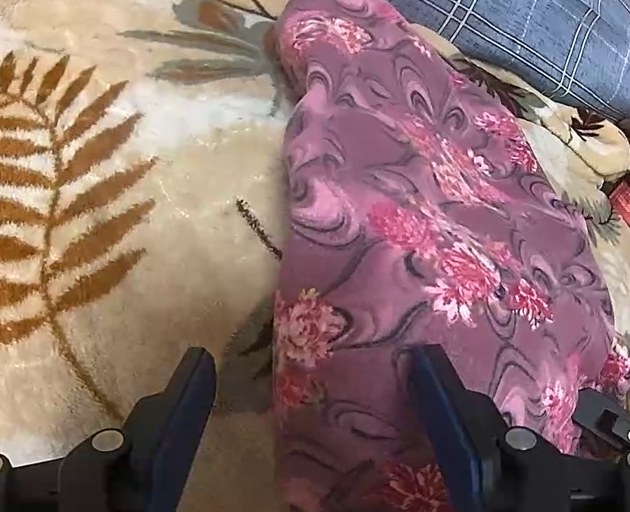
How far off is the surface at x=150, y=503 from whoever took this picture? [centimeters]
6.5 cm

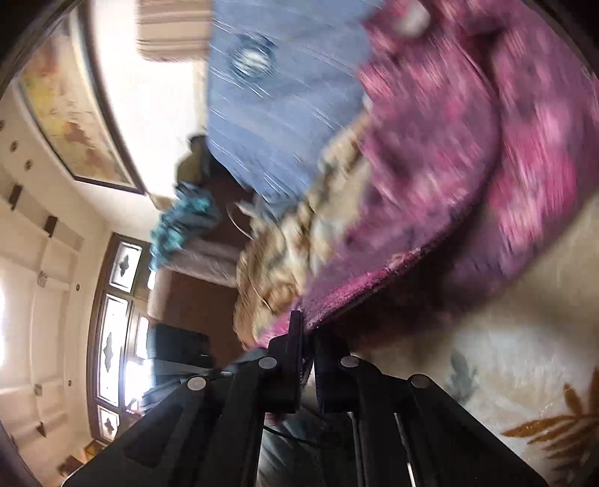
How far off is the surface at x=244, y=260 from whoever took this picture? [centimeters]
75.0 cm

